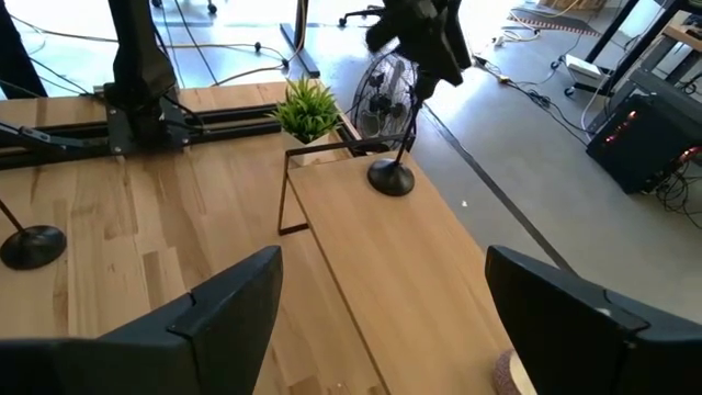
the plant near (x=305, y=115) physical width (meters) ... 0.10
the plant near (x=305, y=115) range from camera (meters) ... 0.62
